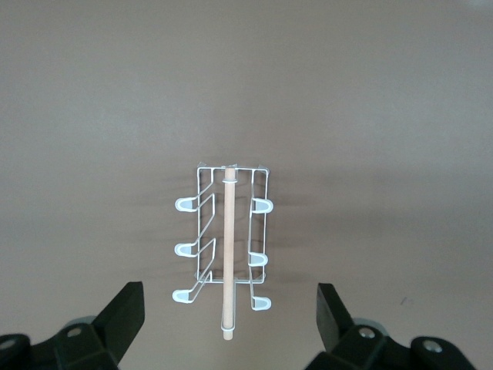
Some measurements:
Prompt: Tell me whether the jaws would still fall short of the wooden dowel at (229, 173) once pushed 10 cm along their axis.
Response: yes

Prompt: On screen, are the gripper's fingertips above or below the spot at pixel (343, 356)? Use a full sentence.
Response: The gripper's fingertips appear above the spot at pixel (343, 356) in the 2D image.

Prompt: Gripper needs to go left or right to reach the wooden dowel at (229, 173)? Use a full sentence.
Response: To grasp the wooden dowel at (229, 173), the jaws have to slide left.

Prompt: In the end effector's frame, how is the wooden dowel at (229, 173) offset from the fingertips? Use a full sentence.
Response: The TCP reaches the wooden dowel at (229, 173) after a tool-frame translation of 1.5 cm to the left, 6.2 cm up and 23.7 cm forward.

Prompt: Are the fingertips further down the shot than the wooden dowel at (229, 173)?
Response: Yes.

